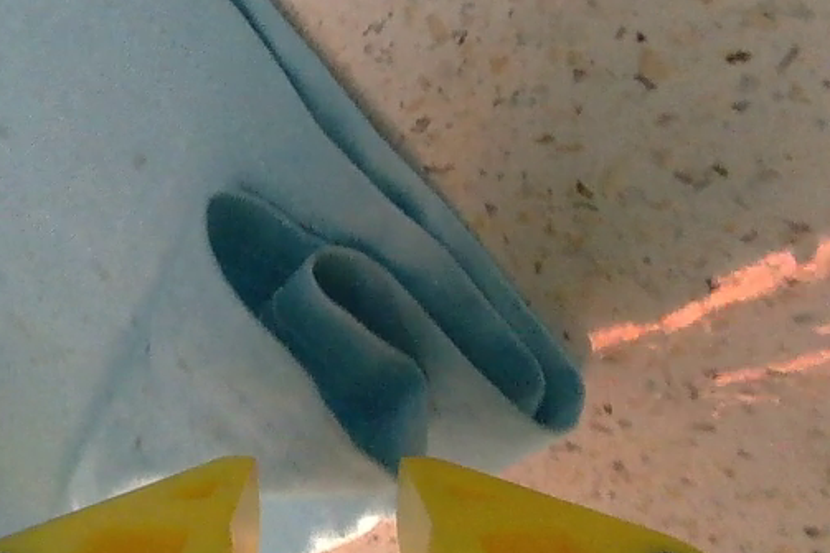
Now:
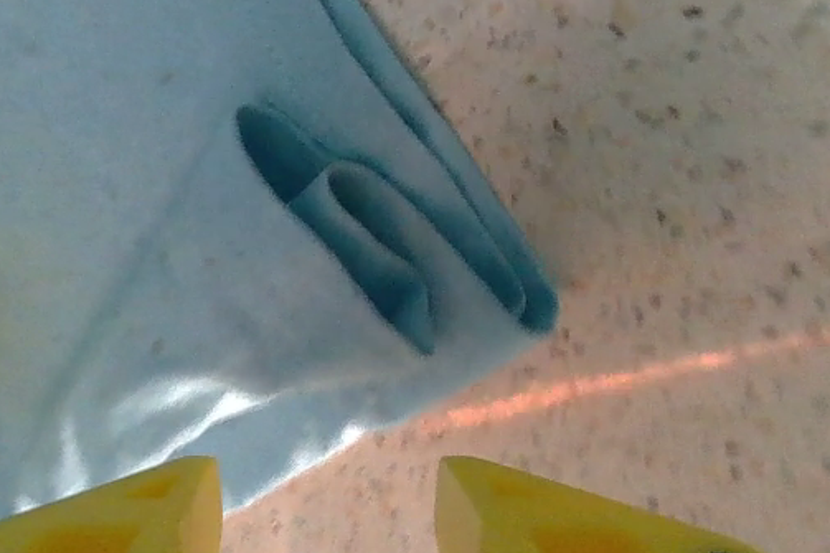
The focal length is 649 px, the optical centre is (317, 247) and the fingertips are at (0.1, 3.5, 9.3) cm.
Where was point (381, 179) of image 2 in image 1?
[374, 262]
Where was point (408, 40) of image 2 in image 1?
[401, 102]
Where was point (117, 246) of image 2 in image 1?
[113, 326]
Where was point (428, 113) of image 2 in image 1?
[419, 189]
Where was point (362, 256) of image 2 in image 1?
[351, 350]
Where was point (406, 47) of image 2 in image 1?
[396, 112]
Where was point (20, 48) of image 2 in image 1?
out of view
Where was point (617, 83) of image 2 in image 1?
[650, 140]
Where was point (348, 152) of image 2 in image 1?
[337, 235]
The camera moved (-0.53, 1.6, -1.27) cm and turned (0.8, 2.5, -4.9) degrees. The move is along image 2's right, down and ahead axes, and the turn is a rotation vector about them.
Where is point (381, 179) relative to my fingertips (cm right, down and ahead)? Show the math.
In image 1: (374, 262)
Lens distortion: small
Without the rotation = (374, 262) rotated by (-0.8, -2.5, 4.9) degrees = (344, 275)
Disparity in y = 275 - 179 = 96 px
Pixels from centre = 275 - 247 = 28 px
Depth = (focal length * move down - pixels from centre * move ahead) / disparity = (649 * 1.6 - 28 * (-1.27)) / 96 = (1038.4 - (-35.56)) / 96 = 1073.96 / 96 = 11.2 cm
Right of the camera = (x - centre x) * depth / focal length = (381 - 317) * 11.2 / 649 = 1.1 cm
Down from the camera = (y - centre y) * depth / focal length = (179 - 247) * 11.2 / 649 = -1.2 cm
Offset = (right, down, depth) - fingertips = (1.1, -1.2, 11.2) - (0.1, 3.5, 9.3) = (1.0, -4.7, 1.9) cm
Between the fingers? no
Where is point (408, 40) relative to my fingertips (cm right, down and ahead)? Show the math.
In image 1: (401, 102)
Lens distortion: small
Without the rotation = (401, 102) rotated by (-0.8, -2.5, 4.9) degrees = (384, 119)
Disparity in y = 119 - 40 = 79 px
Pixels from centre = 119 - 247 = -128 px
Depth = (focal length * move down - pixels from centre * move ahead) / disparity = (649 * 1.6 - (-128) * (-1.27)) / 79 = (1038.4 - 162.56) / 79 = 875.84 / 79 = 11.1 cm
Right of the camera = (x - centre x) * depth / focal length = (408 - 317) * 11.1 / 649 = 1.6 cm
Down from the camera = (y - centre y) * depth / focal length = (40 - 247) * 11.1 / 649 = -3.5 cm
Offset = (right, down, depth) - fingertips = (1.6, -3.5, 11.1) - (0.1, 3.5, 9.3) = (1.5, -7.0, 1.8) cm
Between the fingers? no
